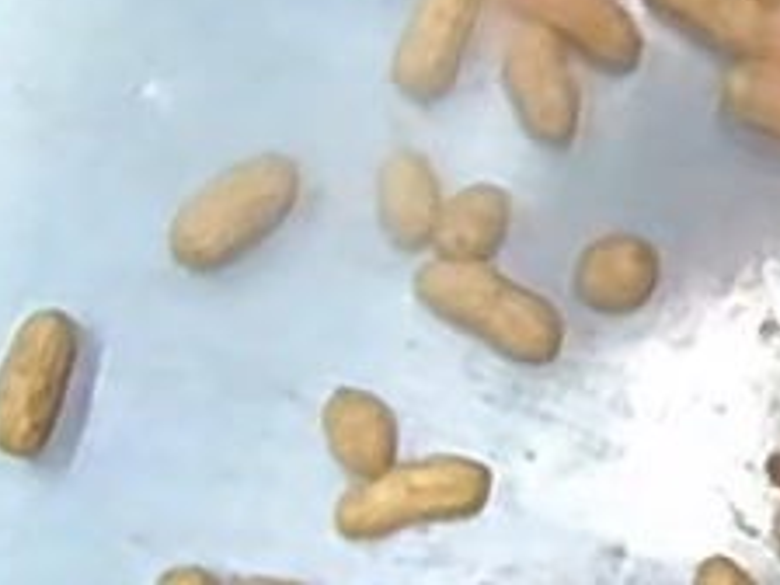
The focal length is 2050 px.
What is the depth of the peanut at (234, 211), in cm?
44.5
